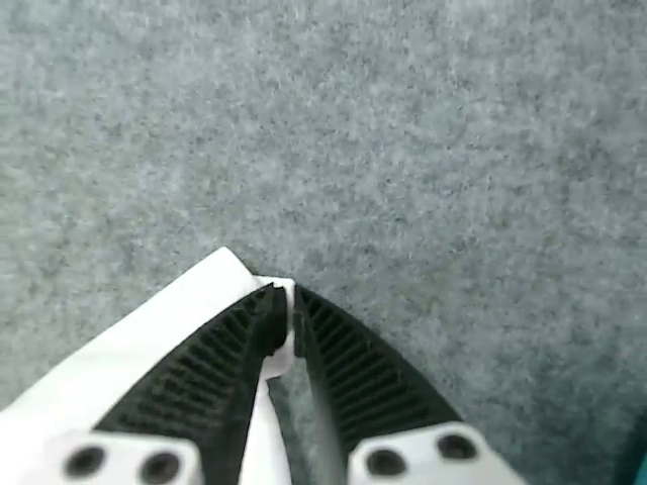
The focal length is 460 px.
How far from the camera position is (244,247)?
0.435 feet

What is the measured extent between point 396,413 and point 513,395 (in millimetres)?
64

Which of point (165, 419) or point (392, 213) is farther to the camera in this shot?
point (392, 213)

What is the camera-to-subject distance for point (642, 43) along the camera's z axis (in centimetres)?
13.0

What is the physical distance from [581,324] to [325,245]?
7.7 cm

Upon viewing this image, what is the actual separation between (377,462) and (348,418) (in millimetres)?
12

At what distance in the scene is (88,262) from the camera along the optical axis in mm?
133

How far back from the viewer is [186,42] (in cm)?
13.1

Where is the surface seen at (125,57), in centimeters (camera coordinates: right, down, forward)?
(-5.4, -5.1, 13.1)

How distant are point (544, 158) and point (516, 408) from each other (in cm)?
7.3

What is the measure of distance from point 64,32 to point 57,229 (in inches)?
2.21

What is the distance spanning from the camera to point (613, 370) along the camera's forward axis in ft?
0.437

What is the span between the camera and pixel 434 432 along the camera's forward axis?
0.264 ft

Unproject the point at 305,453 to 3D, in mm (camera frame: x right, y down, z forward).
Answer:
(-3, 63, 134)

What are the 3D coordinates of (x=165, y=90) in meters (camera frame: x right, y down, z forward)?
(-0.043, -0.042, 0.131)

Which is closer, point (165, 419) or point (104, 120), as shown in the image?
point (165, 419)

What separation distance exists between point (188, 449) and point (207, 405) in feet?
0.044

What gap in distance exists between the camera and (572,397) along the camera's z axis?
13.4 centimetres

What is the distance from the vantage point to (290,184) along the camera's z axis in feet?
0.433

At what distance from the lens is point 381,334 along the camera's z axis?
5.26 inches
